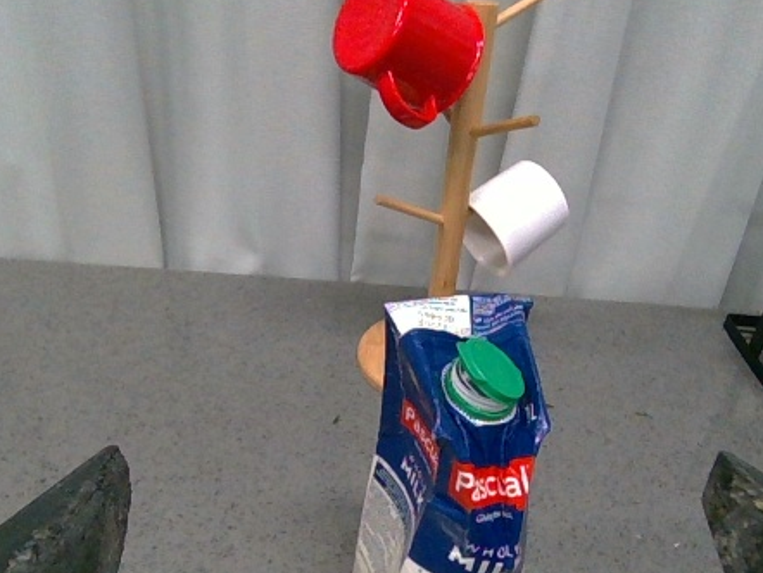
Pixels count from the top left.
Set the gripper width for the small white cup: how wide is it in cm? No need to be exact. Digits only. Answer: 8
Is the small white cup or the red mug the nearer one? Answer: red mug
